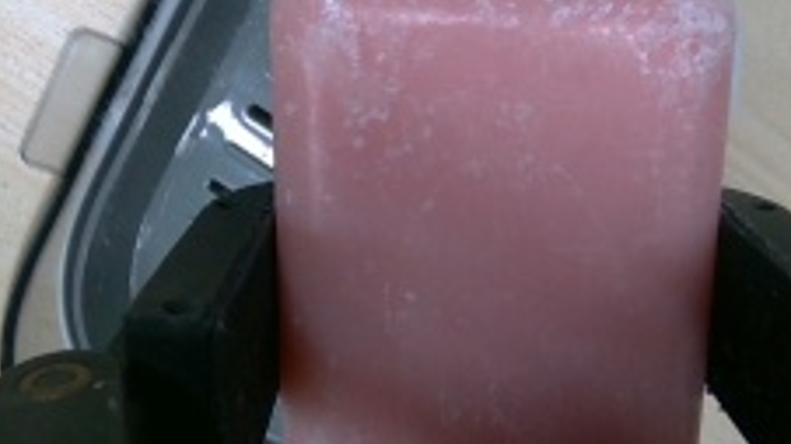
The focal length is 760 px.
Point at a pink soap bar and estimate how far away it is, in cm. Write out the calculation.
Location: (502, 85)
Opposite edges: (281, 265), (712, 265)
Size in the image = 712 − 281 = 431 px
True size ≈ 4.8 cm
Distance = focal length × true size ÷ size in the image = 760 × 4.8 ÷ 431 = 8.5 cm
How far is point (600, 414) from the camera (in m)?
0.085
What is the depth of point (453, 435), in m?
0.085
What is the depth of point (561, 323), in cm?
8.3
